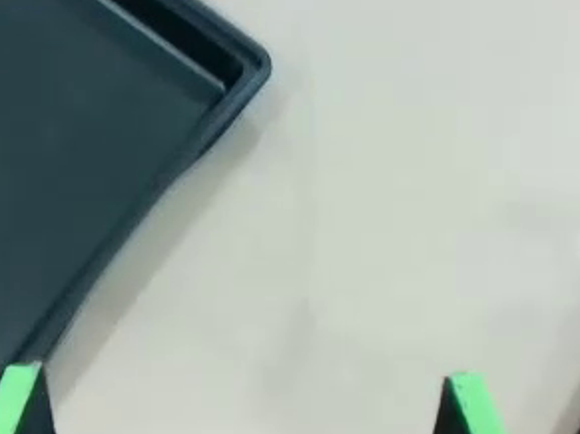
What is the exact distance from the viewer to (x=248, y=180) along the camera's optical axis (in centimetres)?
29.8

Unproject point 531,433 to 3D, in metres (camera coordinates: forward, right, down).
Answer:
(0.303, 0.111, 0.098)

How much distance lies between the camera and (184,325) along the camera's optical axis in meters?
0.28

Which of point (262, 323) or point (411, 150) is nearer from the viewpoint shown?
point (262, 323)

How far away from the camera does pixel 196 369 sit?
0.928 feet

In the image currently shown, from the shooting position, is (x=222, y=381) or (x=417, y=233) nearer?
(x=222, y=381)

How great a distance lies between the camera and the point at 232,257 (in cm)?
29.2

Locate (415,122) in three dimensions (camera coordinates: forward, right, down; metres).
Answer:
(0.315, 0.057, -0.042)

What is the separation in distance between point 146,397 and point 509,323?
0.16 m

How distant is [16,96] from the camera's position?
0.28m

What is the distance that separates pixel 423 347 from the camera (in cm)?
30.0

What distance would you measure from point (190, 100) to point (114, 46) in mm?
41

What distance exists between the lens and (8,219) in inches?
10.93

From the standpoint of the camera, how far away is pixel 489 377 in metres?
0.30

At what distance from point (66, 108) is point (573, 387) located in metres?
0.26

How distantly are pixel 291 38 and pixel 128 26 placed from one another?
73mm

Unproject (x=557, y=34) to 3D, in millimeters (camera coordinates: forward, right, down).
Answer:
(337, 137, -91)

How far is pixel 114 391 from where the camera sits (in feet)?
0.91

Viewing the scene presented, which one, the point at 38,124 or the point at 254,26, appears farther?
the point at 254,26

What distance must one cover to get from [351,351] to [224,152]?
0.10m
